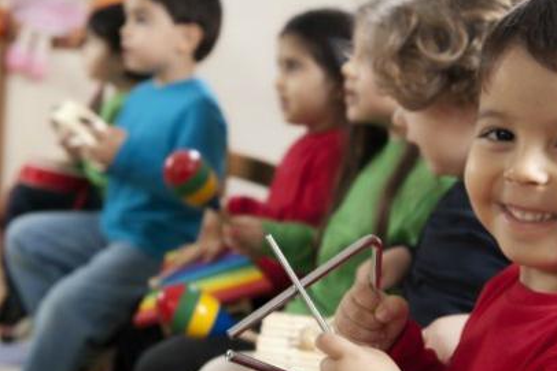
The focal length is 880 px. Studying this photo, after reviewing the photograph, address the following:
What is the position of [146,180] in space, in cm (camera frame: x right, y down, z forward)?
(-24, -1, 163)

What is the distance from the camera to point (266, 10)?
3.84 meters

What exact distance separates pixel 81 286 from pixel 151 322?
0.83 feet

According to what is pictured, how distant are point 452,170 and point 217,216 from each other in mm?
521

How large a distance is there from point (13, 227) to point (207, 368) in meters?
0.84

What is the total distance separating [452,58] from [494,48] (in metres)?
0.33

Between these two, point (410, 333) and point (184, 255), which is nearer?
point (410, 333)

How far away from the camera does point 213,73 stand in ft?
12.6

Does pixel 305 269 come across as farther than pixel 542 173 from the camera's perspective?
Yes

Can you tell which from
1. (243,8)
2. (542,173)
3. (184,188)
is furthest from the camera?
(243,8)

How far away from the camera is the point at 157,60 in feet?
5.78

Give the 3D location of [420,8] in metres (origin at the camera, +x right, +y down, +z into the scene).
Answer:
(0.16, -0.20, 0.98)

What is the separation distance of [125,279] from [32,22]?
2.15 meters

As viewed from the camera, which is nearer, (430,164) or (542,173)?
(542,173)

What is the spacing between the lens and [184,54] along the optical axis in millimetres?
1782

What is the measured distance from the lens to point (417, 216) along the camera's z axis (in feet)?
3.52

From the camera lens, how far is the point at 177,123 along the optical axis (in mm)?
1669

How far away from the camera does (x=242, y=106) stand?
3.88 metres

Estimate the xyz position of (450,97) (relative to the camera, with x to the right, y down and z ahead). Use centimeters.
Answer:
(19, -10, 97)

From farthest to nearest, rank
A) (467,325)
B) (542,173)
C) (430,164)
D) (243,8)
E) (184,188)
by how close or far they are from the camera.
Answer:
(243,8), (184,188), (430,164), (467,325), (542,173)

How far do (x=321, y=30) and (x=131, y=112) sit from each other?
499 millimetres

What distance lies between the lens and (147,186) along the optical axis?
5.36ft

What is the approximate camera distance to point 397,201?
44.4 inches
